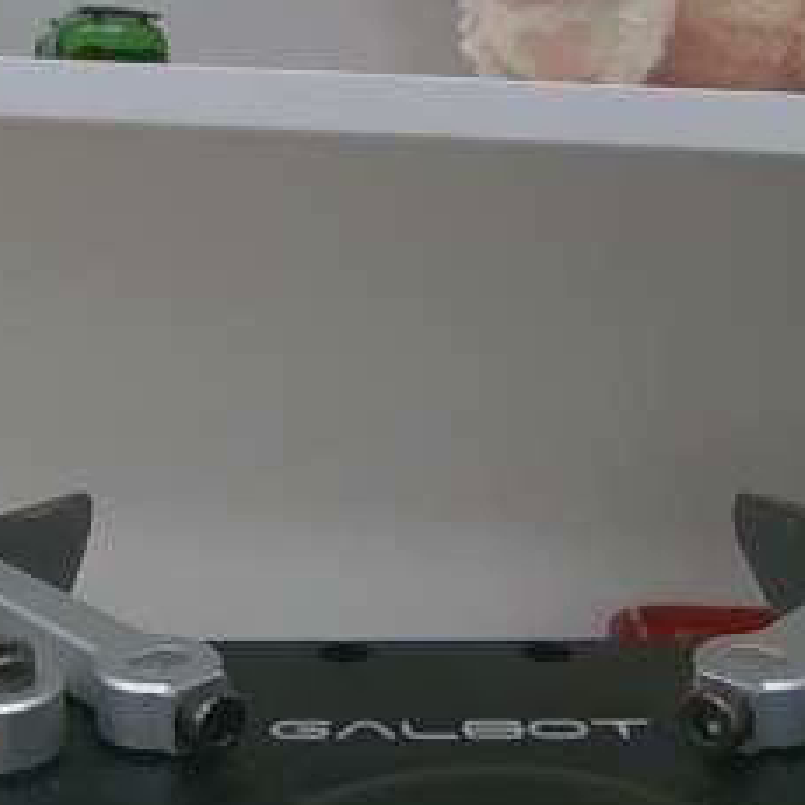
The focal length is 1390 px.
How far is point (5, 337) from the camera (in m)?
0.663
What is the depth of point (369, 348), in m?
0.655
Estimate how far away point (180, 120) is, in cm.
41.4
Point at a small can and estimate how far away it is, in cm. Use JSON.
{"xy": [96, 29], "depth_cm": 47.6}
